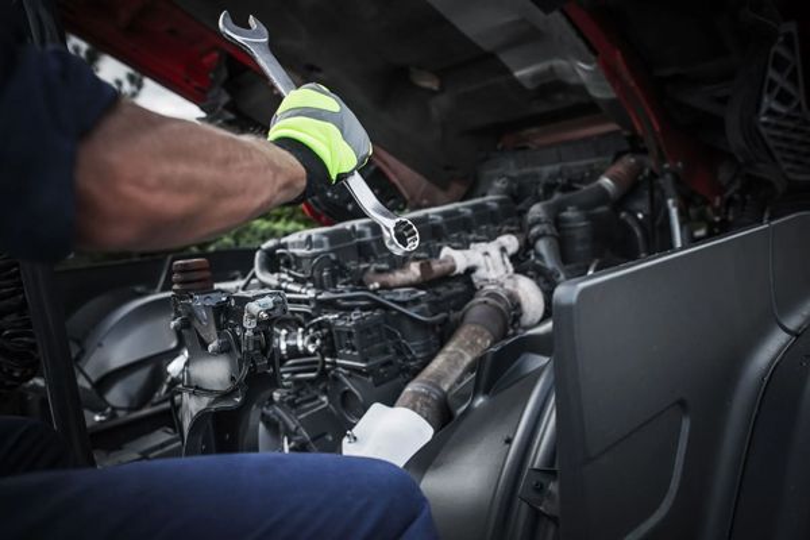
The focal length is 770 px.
**How far off is the chrome wrench at <357, 186> from whoever took this picture?
A: 706.1 centimeters
B: 99.0 centimeters
C: 366.8 centimeters
D: 190.6 centimeters**
B: 99.0 centimeters

**What's the depth of the yellow safety glove at <320, 135> in this frame?
A: 87.2 centimeters
B: 186.5 centimeters**
A: 87.2 centimeters

**the depth at the black glove cuff at <309, 166>?
A: 85.2 centimeters
B: 142.0 centimeters
C: 394.4 centimeters
D: 236.7 centimeters**
A: 85.2 centimeters

**Of the point at <137, 150> and the point at <717, 276>, which lies nearer to the camera?
A: the point at <717, 276>
B: the point at <137, 150>**
B: the point at <137, 150>

**whats closer to the camera the point at <39, 277> or the point at <586, 370>
A: the point at <586, 370>
B: the point at <39, 277>**
A: the point at <586, 370>

